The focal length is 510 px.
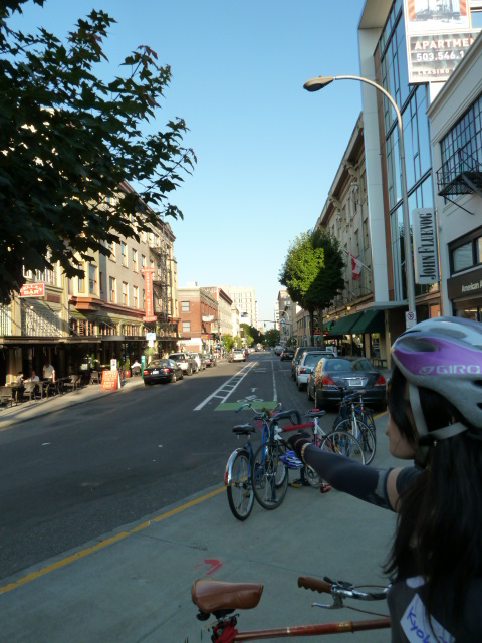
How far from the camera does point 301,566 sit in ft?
14.0

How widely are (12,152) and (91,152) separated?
693 millimetres

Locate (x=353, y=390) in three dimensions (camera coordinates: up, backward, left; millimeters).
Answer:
(-1826, -13656, -2998)

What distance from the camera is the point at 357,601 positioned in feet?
12.0

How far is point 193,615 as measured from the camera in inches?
141

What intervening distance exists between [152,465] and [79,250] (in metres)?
4.87

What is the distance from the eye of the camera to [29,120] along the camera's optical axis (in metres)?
4.32

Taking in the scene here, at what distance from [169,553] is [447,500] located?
406 centimetres

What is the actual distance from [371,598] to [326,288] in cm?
4269

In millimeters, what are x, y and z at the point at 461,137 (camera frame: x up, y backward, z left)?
(6424, -17938, -7684)

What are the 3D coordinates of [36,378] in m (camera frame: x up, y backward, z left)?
(-2.60, -23.56, 9.36)

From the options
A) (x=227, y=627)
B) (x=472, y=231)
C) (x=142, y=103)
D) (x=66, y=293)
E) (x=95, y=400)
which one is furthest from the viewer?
(x=66, y=293)

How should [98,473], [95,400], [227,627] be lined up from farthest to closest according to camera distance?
[95,400]
[98,473]
[227,627]

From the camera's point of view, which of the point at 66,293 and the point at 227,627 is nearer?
the point at 227,627

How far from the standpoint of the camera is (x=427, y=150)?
864 inches

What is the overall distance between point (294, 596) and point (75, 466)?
6.51m

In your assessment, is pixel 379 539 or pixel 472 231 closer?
pixel 379 539

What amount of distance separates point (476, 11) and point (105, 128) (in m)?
23.0

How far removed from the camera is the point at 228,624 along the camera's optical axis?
181 cm

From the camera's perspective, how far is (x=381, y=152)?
31.0 metres

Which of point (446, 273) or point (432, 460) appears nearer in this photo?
point (432, 460)

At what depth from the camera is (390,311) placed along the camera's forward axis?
29.9m

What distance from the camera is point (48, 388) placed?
2336 centimetres
